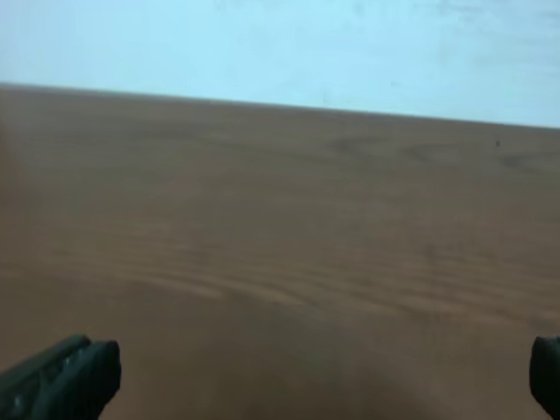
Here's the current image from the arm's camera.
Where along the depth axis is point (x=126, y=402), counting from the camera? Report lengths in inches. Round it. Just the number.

11

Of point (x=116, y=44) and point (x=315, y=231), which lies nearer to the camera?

point (x=315, y=231)

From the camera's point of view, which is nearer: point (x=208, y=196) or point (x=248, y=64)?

point (x=208, y=196)

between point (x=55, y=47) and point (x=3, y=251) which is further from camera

point (x=55, y=47)

